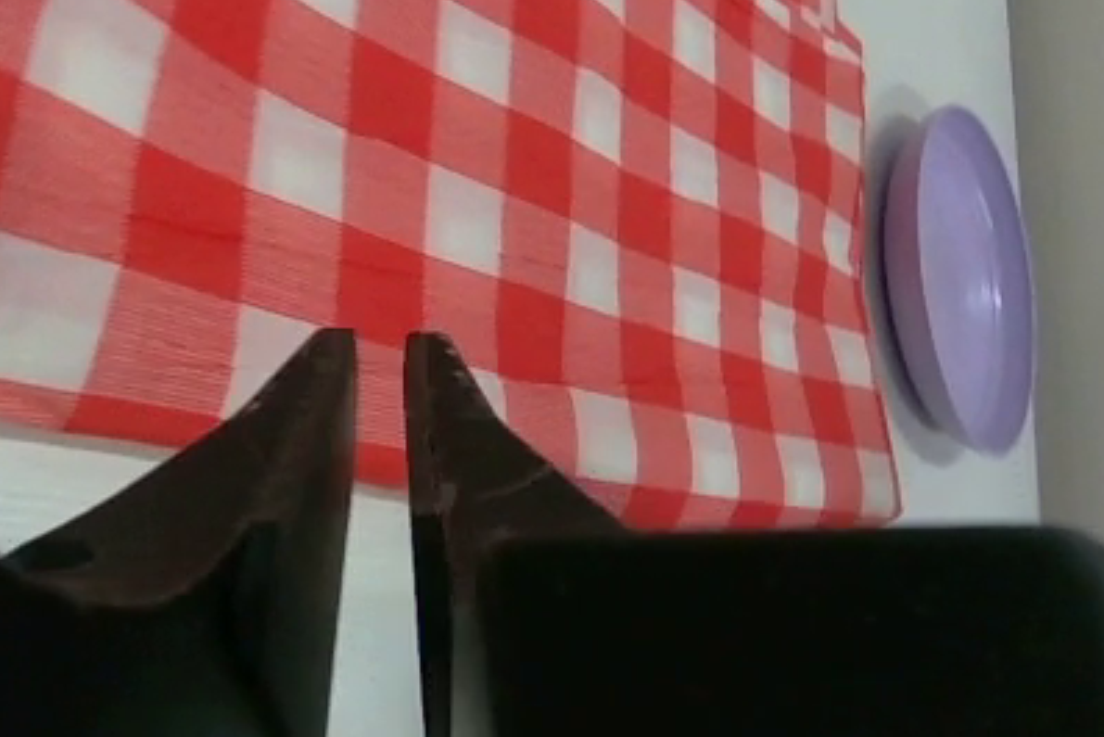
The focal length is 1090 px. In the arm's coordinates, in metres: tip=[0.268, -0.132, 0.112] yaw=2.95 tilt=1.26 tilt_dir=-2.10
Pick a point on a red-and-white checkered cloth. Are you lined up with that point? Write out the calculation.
Red-and-white checkered cloth: at (348, 1)
Where the gripper would land if it went straight down: (71, 391)
Offset right in the picture ≈ 0.076 m
Offset up in the picture ≈ 0.109 m
Picture right, in the arm's axes = (cos(yaw), sin(yaw)) = (cos(2.95), sin(2.95)) = (-0.982, 0.190)
Picture up, in the arm's axes = (-sin(yaw), cos(yaw)) = (-0.190, -0.982)
Move = offset right * picture right + offset up * picture up = 0.076 * (-0.982, 0.190) + 0.109 * (-0.190, -0.982) = (-0.095, -0.093) m
Goal = tip + move = (0.268, -0.132) + (-0.095, -0.093) = (0.173, -0.225) m
Length of the move = sqrt((-0.095)^2 + (-0.093)^2) = 0.133 m
Lined up (within 0.02 m)? 0.133 >= 0.02, so no
